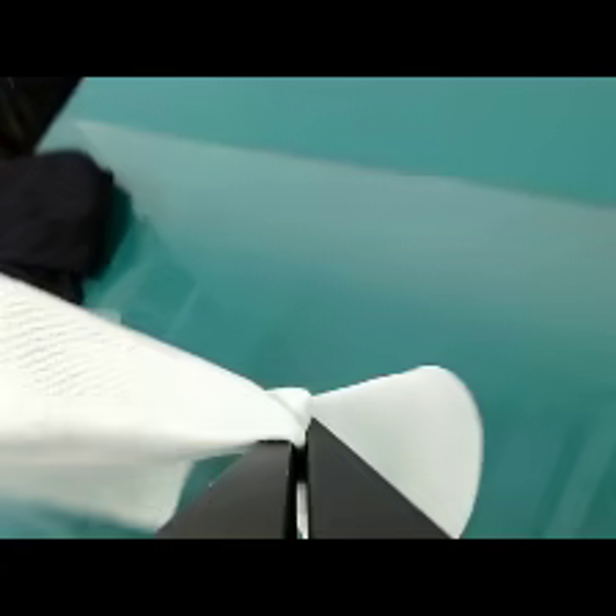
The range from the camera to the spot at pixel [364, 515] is 11.3 centimetres.
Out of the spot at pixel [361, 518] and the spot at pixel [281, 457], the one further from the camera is the spot at pixel [281, 457].
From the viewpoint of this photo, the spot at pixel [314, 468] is 13.5 centimetres away.
